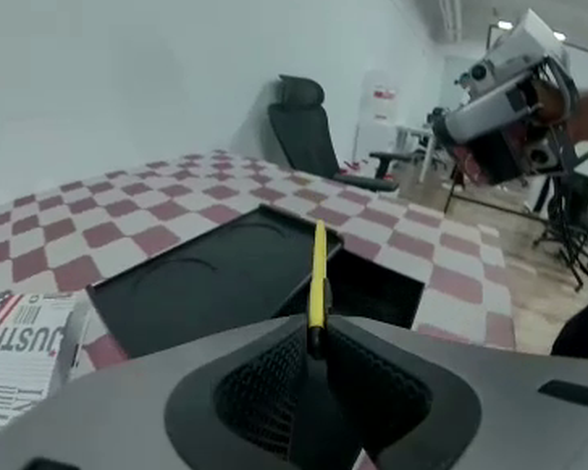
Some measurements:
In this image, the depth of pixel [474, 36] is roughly two thousand nine hundred forty millimetres.
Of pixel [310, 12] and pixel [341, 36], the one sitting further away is pixel [341, 36].
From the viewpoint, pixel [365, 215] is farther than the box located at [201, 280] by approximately two hundred eighty-seven millimetres.
